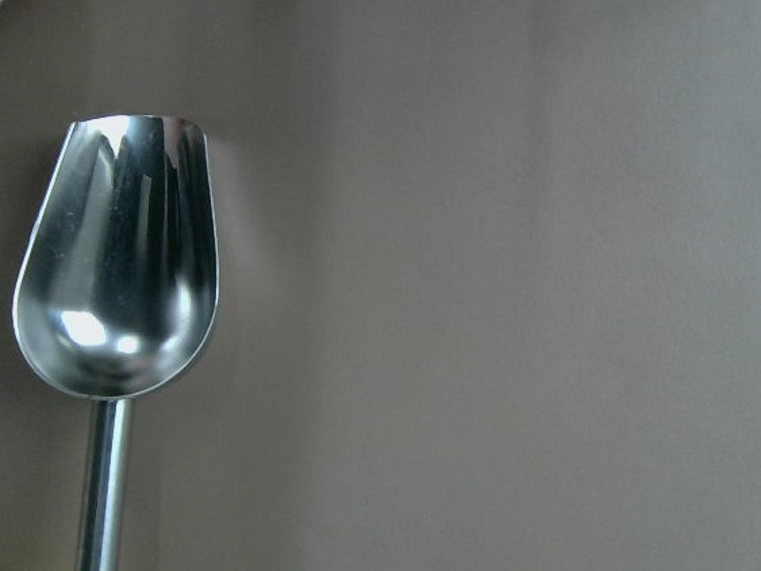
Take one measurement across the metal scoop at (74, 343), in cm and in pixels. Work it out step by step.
Actual size ≈ 7.8 cm
Edge pixels: (15, 326), (175, 374)
Apparent size = √((175 - 15)² + (374 - 326)²) = 167 px
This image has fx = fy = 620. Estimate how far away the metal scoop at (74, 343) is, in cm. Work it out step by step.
Depth = focal length × actual size / apparent size = 620 × 7.8 / 167 = 29.0 cm
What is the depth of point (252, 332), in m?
0.344
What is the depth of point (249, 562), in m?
0.349
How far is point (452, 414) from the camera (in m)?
0.349
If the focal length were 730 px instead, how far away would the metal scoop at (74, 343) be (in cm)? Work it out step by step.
Depth = focal length × actual size / apparent size = 730 × 7.8 / 167 = 34.1 cm
